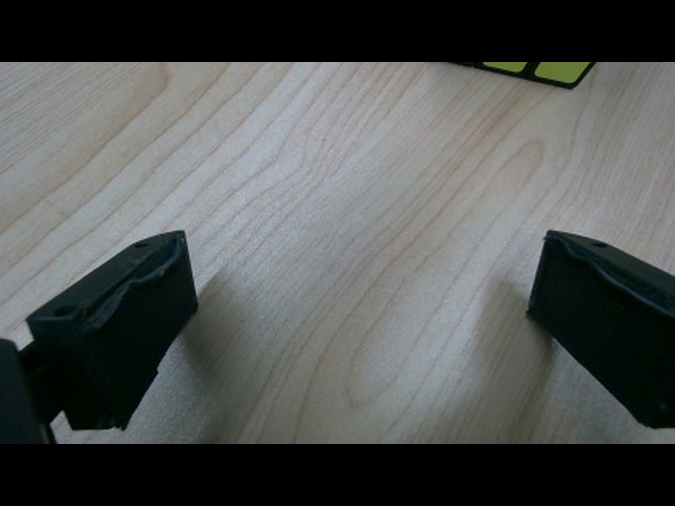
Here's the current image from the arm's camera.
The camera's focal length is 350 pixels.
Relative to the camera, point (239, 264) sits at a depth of 10.0 centimetres.
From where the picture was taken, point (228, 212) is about 10.6 centimetres away.
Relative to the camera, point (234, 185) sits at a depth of 11.0 centimetres.
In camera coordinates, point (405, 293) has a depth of 9.6 centimetres.
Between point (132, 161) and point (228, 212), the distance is 3.9 centimetres.
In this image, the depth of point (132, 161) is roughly 11.3 centimetres.
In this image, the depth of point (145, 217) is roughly 10.6 centimetres.
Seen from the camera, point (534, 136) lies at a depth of 11.7 centimetres.
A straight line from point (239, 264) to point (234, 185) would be 2.7 centimetres long.
